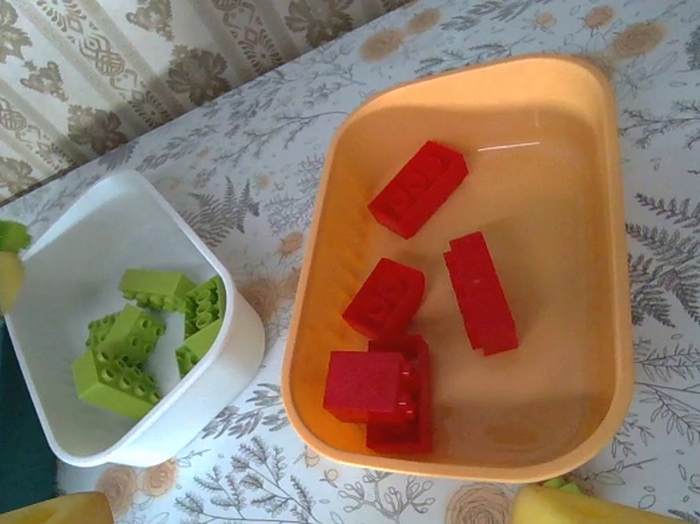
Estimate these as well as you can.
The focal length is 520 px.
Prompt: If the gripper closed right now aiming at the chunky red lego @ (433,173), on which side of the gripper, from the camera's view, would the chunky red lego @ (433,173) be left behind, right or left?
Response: right

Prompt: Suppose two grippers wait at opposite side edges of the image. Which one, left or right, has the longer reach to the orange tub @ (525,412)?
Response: left

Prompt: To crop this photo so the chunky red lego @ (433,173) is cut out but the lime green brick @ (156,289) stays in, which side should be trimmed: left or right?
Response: right

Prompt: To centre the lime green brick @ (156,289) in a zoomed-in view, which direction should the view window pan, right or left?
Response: left

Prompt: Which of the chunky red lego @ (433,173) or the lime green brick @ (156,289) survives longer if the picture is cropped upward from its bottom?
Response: the chunky red lego

